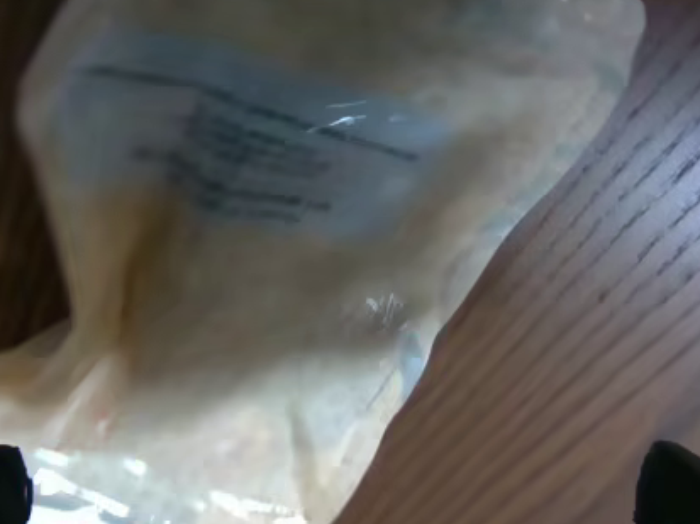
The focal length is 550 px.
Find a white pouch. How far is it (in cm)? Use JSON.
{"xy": [302, 136], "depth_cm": 15.0}
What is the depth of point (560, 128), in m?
0.137
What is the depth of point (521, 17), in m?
0.129
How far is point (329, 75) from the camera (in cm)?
14.3
